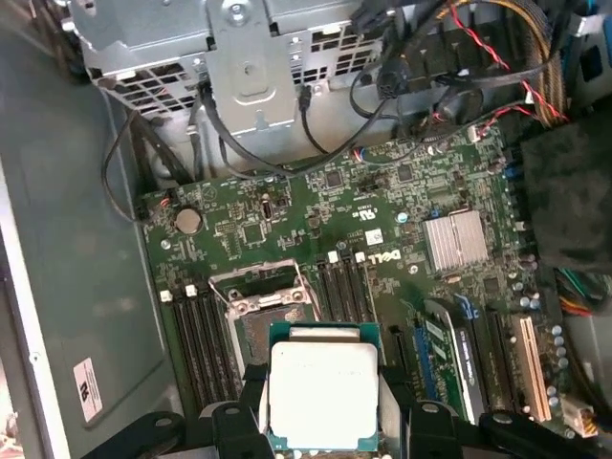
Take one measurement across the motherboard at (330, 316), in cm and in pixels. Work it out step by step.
Actual size ≈ 31.5 cm
Edges: (170, 351), (541, 272)
Size in pixels = √((541 - 170)² + (351 - 272)²) = 379 px
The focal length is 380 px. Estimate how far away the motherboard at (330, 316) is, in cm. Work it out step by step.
Distance from the camera = focal length × actual size / size in pixels = 380 × 31.5 / 379 = 31.6 cm
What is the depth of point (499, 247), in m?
0.314
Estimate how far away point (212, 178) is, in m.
0.327
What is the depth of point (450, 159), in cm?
31.3
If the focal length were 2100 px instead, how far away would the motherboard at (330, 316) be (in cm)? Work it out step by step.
Distance from the camera = focal length × actual size / size in pixels = 2100 × 31.5 / 379 = 174.5 cm
